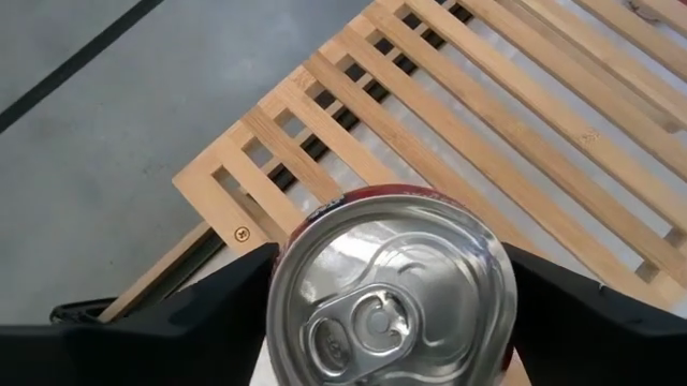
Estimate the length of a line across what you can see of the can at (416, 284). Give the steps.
Physical size ≈ 5.6 cm
Edges: (271, 284), (514, 284)
Size in pixels = 514 - 271 = 243 px
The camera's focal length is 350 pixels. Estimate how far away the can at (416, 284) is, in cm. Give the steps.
Distance = focal length · physical size / size in pixels = 350 · 5.6 / 243 = 8.1 cm
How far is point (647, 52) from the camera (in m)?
0.218
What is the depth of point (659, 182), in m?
0.199
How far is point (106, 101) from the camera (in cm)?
130.2
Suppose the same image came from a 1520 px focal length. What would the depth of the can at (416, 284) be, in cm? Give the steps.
Distance = focal length · physical size / size in pixels = 1520 · 5.6 / 243 = 35.0 cm
